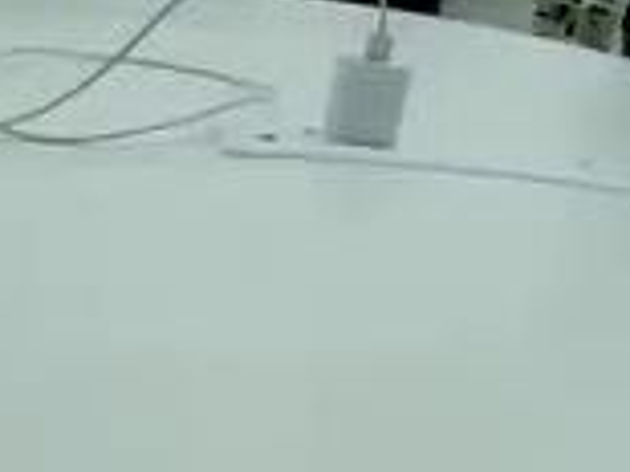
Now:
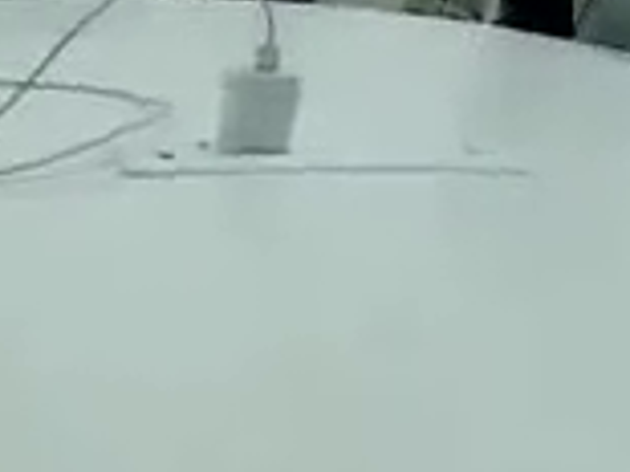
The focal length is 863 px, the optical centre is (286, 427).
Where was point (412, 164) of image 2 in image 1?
[520, 173]
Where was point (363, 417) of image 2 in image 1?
[442, 410]
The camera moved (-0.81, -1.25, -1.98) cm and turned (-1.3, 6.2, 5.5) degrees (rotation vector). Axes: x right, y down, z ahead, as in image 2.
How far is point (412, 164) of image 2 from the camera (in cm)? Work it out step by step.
In image 1: (520, 173)
Lens distortion: too large to triangulate
Depth ~ 56.6 cm
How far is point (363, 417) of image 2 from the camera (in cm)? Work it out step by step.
In image 1: (442, 410)
Lens distortion: small
Corrected for the turn = (442, 410) rotated by (1.3, -6.2, -5.5) degrees = (344, 381)
Disparity in y = 381 - 417 = -36 px
Pixels from centre = 381 - 427 = -46 px
Depth = (focal length * move down - pixels from centre * move ahead) / disparity = (863 * (-1.25) - (-46) * (-1.98)) / (-36) = (-1078.75 - 91.08) / (-36) = -1169.83 / (-36) = 32.5 cm
